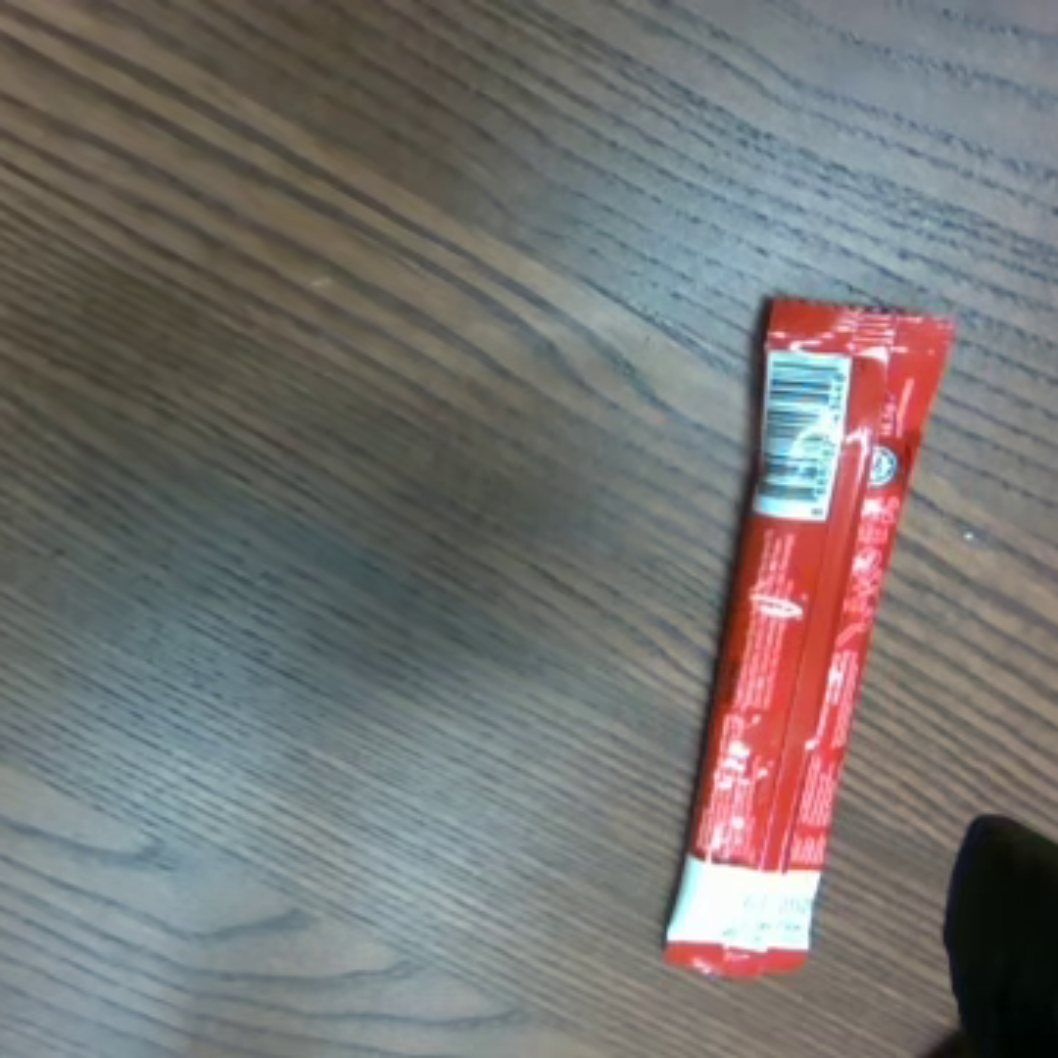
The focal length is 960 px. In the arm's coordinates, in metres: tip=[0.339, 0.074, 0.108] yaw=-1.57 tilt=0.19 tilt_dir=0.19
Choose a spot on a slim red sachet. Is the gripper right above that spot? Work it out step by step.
Slim red sachet: at (853, 357)
Where the gripper would land: (447, 542)
Error right in the image ≈ 0.080 m
Error up in the image ≈ 0.041 m
Image right, in the arm's axes = (cos(yaw), sin(yaw)) = (cos(-1.57), sin(-1.57)) = (0.001, -1.000)
Image up, in the arm's axes = (-sin(yaw), cos(yaw)) = (1.000, 0.001)
Move = error right × image right + error up × image up = 0.080 × (0.001, -1.000) + 0.041 × (1.000, 0.001) = (0.041, -0.080) m
Goal = tip + move = (0.339, 0.074) + (0.041, -0.080) = (0.380, -0.006) m
Length of the move = √(0.041² + (-0.080)²) = 0.090 m
Lined up (within 0.02 m)? 0.090 ≥ 0.02, so no
